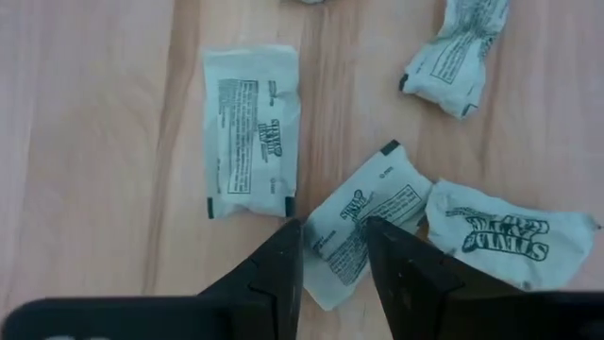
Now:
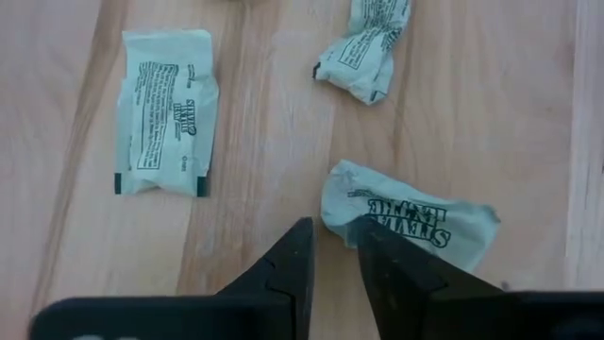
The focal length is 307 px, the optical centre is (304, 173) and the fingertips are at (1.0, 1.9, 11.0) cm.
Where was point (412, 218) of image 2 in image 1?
[507, 233]
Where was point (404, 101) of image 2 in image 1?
[492, 109]
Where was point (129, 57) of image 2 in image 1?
[207, 73]
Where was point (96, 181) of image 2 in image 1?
[187, 204]
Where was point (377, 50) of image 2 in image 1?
[474, 61]
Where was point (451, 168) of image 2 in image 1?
[540, 178]
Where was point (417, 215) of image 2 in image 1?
[511, 230]
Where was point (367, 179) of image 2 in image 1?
[465, 197]
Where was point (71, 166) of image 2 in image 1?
[160, 188]
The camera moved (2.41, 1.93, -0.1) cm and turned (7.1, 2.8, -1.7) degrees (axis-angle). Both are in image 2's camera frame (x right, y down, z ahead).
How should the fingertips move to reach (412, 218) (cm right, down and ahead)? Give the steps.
Same point in image 1: (507, 233)
Lens distortion: small
With the camera's turn undone = (507, 233) rotated by (-7.1, -2.8, 1.7) degrees = (490, 277)
Parallax in x = 490 - 412 = 78 px
Pixels from centre = 490 - 304 = 186 px
Depth = (focal length * move right - pixels from centre * move ahead) / parallax = (307 * 2.41 - 186 * (-0.1)) / 78 = (739.87 - (-18.6)) / 78 = 758.47 / 78 = 9.7 cm
Right of the camera = (x - centre x) * depth / focal length = (412 - 304) * 9.7 / 307 = 3.4 cm
Down from the camera = (y - centre y) * depth / focal length = (218 - 173) * 9.7 / 307 = 1.4 cm
Offset = (right, down, depth) - fingertips = (3.4, 1.4, 9.7) - (1.0, 1.9, 11.0) = (2.4, -0.5, -1.3) cm
Between the fingers? maybe
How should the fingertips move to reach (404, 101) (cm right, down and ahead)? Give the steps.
Same point in image 1: (492, 109)
Lens distortion: small
With the camera's turn undone = (492, 109) rotated by (-7.1, -2.8, 1.7) degrees = (470, 154)
Parallax in x = 470 - 404 = 66 px
Pixels from centre = 470 - 304 = 166 px
Depth = (focal length * move right - pixels from centre * move ahead) / parallax = (307 * 2.41 - 166 * (-0.1)) / 66 = (739.87 - (-16.6)) / 66 = 756.47 / 66 = 11.5 cm
Right of the camera = (x - centre x) * depth / focal length = (404 - 304) * 11.5 / 307 = 3.7 cm
Down from the camera = (y - centre y) * depth / focal length = (101 - 173) * 11.5 / 307 = -2.7 cm
Offset = (right, down, depth) - fingertips = (3.7, -2.7, 11.5) - (1.0, 1.9, 11.0) = (2.7, -4.6, 0.5) cm
Between the fingers? no
